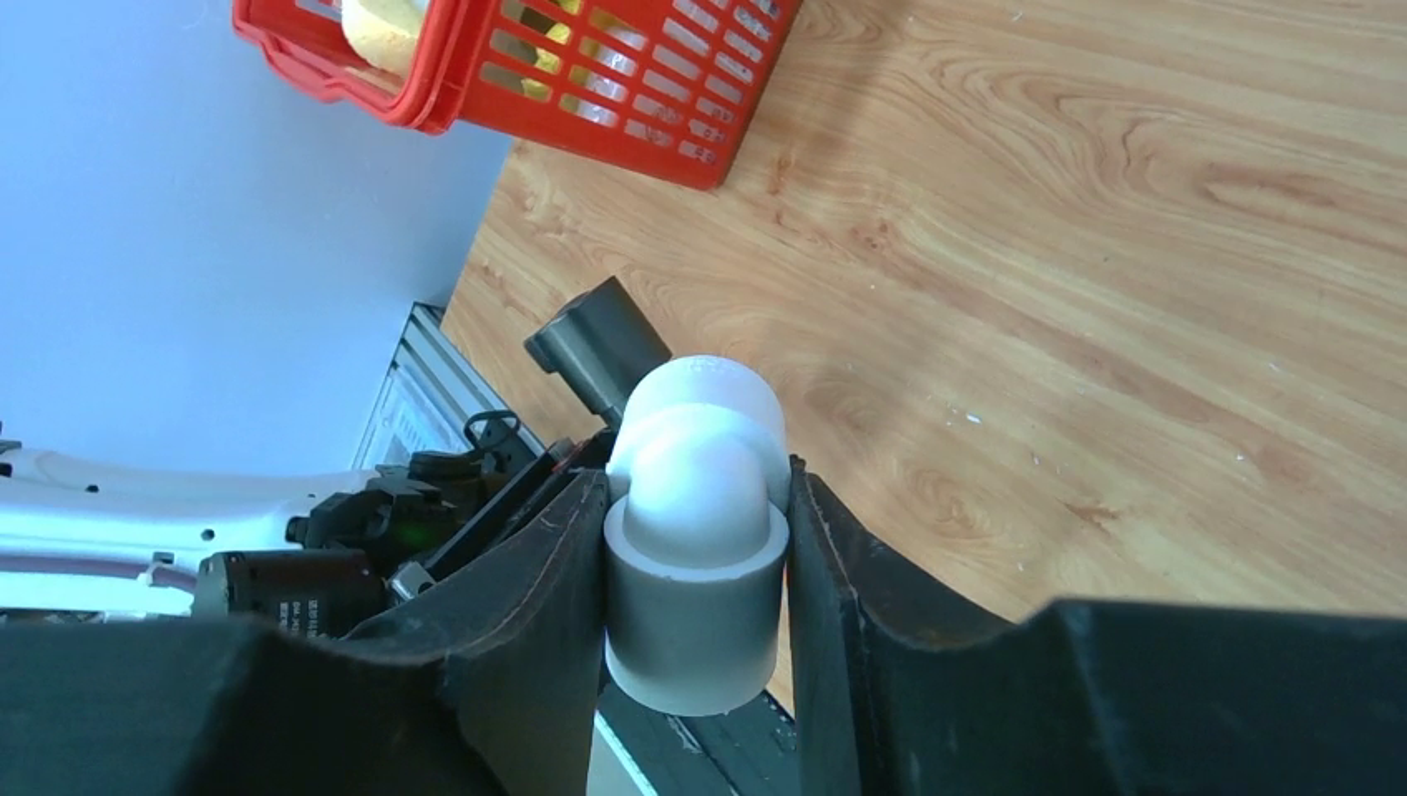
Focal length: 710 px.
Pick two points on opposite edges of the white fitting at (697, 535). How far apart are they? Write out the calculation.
Actual size ≈ 7.0 cm
Opposite edges: (697, 357), (697, 713)
Size in pixels = 713 - 357 = 356 px
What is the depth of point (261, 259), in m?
0.648
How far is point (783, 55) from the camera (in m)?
0.483
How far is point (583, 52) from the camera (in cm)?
37.8
